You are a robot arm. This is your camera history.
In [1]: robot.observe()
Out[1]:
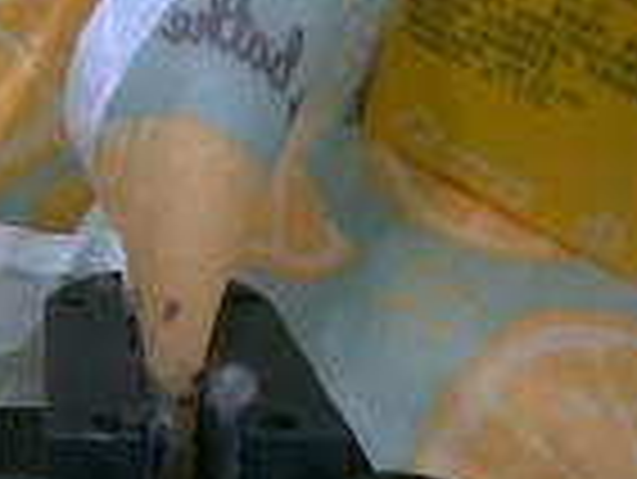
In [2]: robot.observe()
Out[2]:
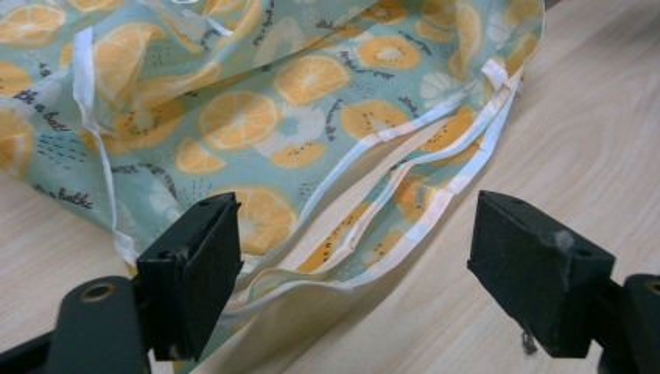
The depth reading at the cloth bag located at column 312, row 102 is 20.8 cm.
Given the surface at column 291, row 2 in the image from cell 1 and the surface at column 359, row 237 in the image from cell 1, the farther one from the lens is the surface at column 359, row 237 in the image from cell 1.
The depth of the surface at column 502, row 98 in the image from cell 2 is 18.6 cm.
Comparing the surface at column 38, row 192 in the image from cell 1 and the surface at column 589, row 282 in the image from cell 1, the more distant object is the surface at column 589, row 282 in the image from cell 1.
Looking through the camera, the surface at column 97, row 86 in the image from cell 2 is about 14.5 cm away.
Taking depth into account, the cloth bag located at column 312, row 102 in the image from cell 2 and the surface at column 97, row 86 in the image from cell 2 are 11.0 cm apart.
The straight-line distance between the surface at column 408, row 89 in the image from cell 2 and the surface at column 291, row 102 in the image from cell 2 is 7.4 cm.
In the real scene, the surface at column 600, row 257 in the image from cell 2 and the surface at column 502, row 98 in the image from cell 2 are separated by 14.5 cm, point to point.
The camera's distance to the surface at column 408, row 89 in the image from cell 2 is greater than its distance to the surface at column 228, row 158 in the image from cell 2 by 3.0 cm.
